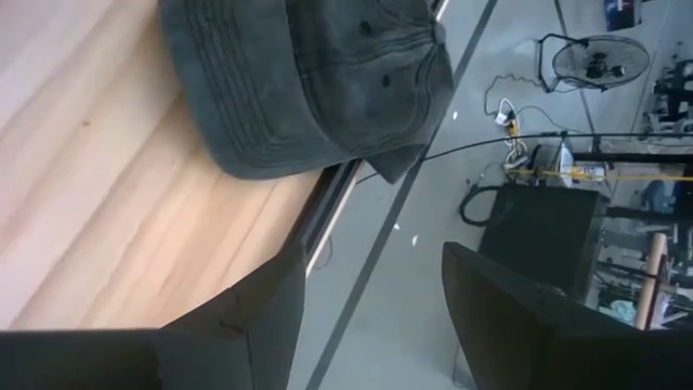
(1) The hat at (316, 76) — how far ahead of the fingertips along the approach axis? (in inches) Round it. Answer in JSON.
Solution: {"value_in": 6}
(2) is the hat at (316, 76) more right than the gripper fingers
Answer in JSON.
Solution: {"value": false}
(3) To aim at the hat at (316, 76), must I shift up or down in what my camera sees? Answer in JSON.
Solution: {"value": "up"}
